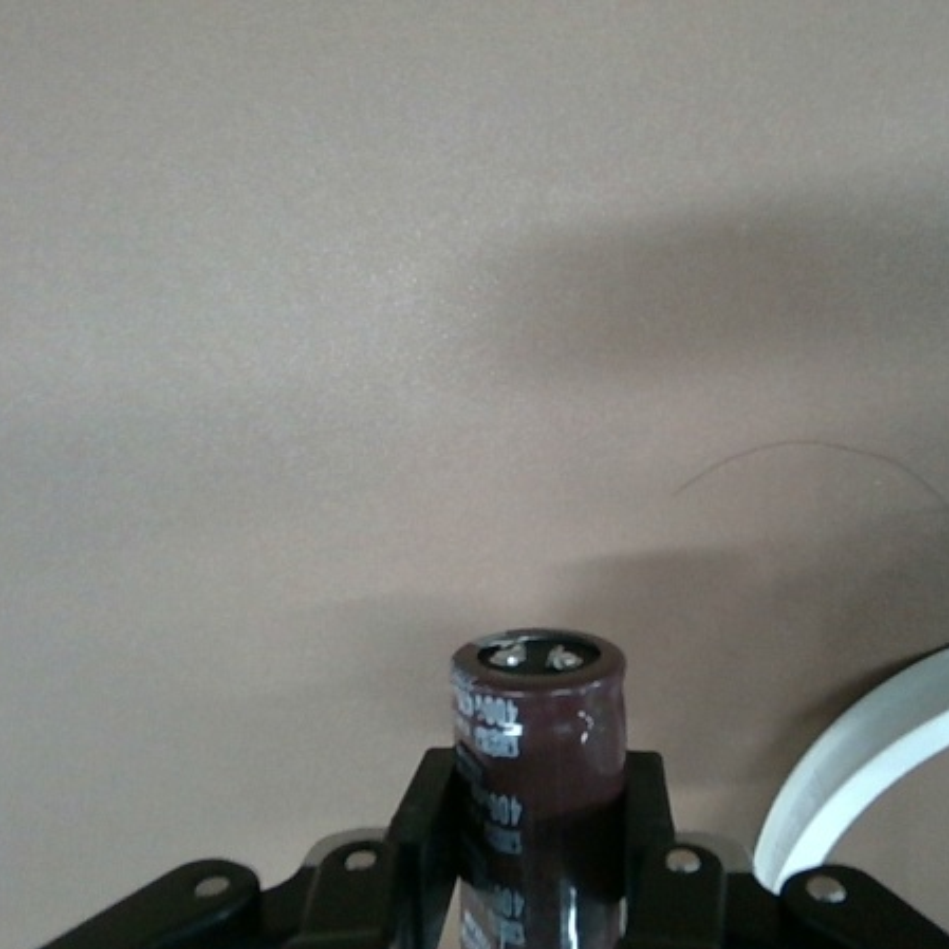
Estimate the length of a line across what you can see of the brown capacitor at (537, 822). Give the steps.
Actual size ≈ 2.5 cm
Edges: (466, 822), (620, 822)
Size in the image = 620 − 466 = 154 px
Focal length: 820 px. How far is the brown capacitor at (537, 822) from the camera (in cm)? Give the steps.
Distance = focal length × actual size / size in the image = 820 × 2.5 / 154 = 13.3 cm
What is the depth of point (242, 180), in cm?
17.9
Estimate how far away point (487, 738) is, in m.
0.129
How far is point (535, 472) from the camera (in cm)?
19.2
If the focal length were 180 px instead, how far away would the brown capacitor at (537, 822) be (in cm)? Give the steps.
Distance = focal length × actual size / size in the image = 180 × 2.5 / 154 = 2.9 cm
